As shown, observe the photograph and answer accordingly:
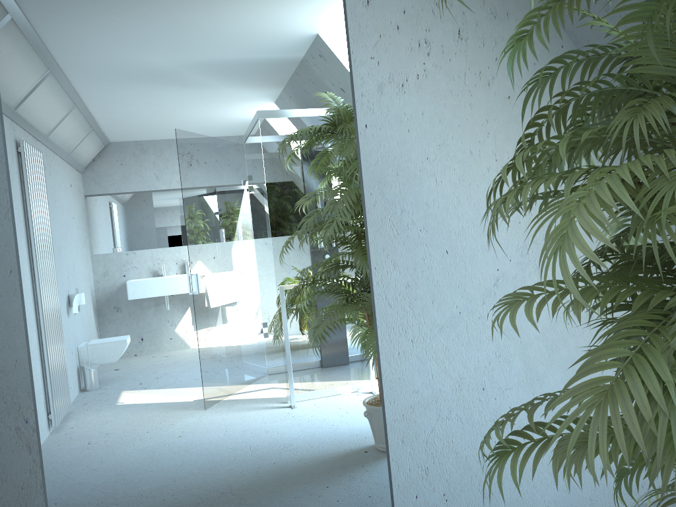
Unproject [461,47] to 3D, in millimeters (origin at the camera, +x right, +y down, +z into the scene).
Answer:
(443, -742, 2107)

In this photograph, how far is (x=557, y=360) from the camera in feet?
7.27

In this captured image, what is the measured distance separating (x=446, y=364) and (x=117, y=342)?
112 cm

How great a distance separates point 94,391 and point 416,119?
1.39m

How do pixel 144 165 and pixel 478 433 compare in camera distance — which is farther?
pixel 478 433

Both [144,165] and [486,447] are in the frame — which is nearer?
[144,165]

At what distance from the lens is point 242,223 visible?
6.32 ft

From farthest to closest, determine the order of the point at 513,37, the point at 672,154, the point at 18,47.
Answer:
the point at 18,47
the point at 513,37
the point at 672,154

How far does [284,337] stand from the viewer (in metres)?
1.96

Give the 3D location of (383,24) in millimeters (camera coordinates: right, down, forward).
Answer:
(159, -793, 2031)

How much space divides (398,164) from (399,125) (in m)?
0.14

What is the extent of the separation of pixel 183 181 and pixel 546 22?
45.3 inches

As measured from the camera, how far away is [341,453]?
2.02 meters

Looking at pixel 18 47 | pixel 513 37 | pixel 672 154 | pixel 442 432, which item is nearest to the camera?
pixel 672 154

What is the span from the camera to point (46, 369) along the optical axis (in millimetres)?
1775

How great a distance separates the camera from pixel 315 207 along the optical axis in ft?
6.52

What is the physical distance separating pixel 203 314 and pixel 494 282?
3.42 ft

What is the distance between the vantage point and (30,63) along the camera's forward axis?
1.76 metres

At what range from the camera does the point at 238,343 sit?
1.92 m

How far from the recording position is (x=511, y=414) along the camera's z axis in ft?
4.00

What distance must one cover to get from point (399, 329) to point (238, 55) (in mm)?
1072

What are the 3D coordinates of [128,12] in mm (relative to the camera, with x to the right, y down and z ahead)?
(-656, -755, 1831)

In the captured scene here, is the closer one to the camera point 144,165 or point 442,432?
point 144,165
